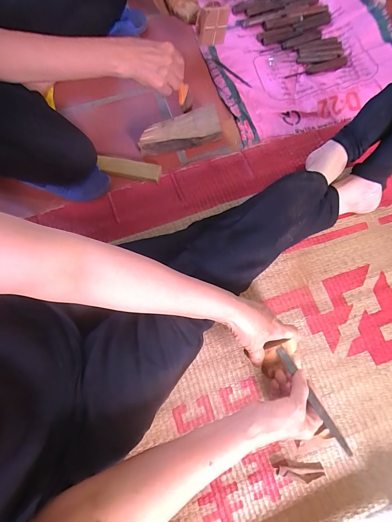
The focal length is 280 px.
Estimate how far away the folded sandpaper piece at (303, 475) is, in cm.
47.8
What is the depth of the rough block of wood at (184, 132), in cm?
64.4
